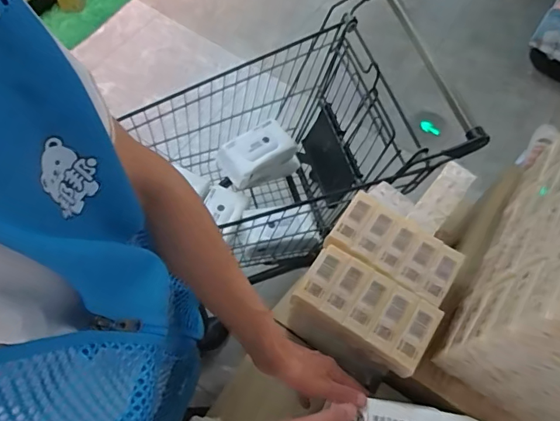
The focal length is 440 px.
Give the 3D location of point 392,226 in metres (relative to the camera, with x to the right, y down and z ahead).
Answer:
(0.154, 0.022, 0.602)

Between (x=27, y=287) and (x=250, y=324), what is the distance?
265mm

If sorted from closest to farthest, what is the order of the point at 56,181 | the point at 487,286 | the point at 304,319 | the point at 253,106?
the point at 56,181 < the point at 487,286 < the point at 304,319 < the point at 253,106

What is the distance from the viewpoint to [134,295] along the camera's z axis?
339 millimetres

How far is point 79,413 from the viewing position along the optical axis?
11.69 inches

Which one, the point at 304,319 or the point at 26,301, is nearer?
the point at 26,301

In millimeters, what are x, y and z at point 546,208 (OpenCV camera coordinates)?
(304, -2, 498)

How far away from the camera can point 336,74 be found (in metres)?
1.111

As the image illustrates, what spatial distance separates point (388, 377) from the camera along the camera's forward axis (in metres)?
0.648

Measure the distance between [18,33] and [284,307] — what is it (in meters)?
0.504

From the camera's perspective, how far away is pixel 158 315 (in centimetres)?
35.6

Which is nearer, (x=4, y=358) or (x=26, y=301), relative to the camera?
(x=4, y=358)

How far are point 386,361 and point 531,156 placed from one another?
17.58 inches

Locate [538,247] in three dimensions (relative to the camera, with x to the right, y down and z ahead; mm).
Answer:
(268, 39, 452)

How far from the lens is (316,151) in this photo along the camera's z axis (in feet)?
3.984

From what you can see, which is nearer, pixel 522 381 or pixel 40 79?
pixel 40 79

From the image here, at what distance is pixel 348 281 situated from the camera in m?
0.568

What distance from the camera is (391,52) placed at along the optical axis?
6.567ft

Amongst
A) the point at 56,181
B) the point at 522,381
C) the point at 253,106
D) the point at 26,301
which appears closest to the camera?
the point at 26,301

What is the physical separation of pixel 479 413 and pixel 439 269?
18.8cm

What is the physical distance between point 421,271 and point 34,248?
46.7 cm

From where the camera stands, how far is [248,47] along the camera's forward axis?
7.146 feet

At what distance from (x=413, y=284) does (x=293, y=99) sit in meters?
0.769
